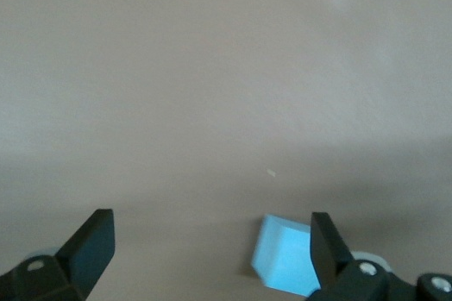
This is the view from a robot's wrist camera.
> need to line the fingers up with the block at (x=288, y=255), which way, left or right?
Right, I think.
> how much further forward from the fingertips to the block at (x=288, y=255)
Around 15.9 centimetres forward.
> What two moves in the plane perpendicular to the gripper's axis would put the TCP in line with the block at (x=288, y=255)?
It's 6.4 centimetres right and 10.3 centimetres down.
